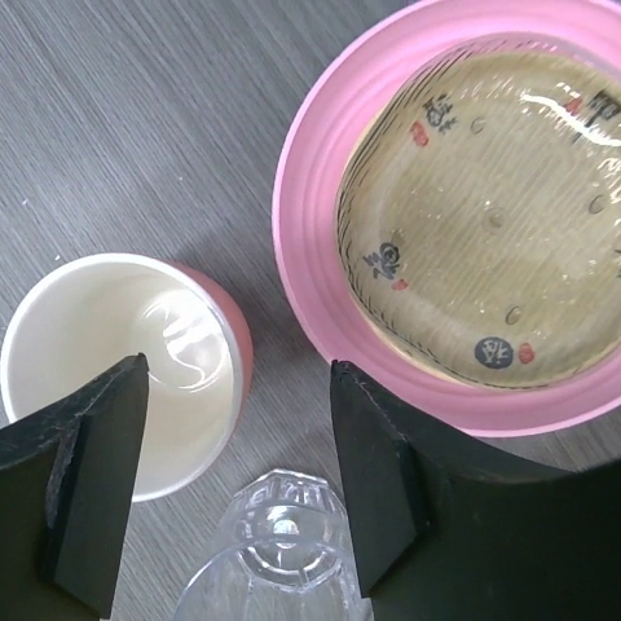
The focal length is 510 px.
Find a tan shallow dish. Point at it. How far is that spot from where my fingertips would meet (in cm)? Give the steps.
Where the fingertips would meet: at (236, 371), depth ≈ 14.9 cm
Tan shallow dish: at (498, 212), depth ≈ 23.6 cm
Forward = object depth - fingertip depth = 23.6 - 14.9 = 8.7 cm
Right of the fingertips ≈ 12.1 cm
Down from the fingertips ≈ -6.3 cm
Straight-line distance = √(forward² + right² + down²) = √(8.7² + 12.1² + (-6.3)²) = 16.2 cm
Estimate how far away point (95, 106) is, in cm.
26.4
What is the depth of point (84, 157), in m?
0.266
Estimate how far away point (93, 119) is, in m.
0.264
